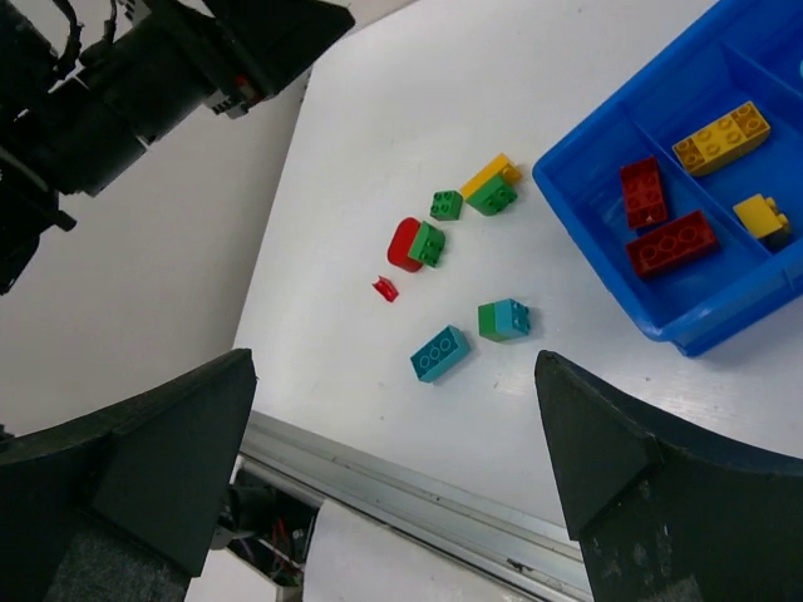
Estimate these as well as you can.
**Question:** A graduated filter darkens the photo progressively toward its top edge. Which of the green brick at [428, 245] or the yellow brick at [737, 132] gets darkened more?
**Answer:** The yellow brick.

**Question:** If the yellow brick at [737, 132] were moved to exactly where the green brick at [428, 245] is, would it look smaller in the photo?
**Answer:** Yes.

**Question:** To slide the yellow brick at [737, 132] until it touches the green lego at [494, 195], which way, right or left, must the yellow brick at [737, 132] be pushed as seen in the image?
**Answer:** Left.

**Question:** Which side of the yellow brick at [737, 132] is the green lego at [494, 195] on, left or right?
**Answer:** Left.

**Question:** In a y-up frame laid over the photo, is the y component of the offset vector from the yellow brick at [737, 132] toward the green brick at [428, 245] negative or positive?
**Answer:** Negative.

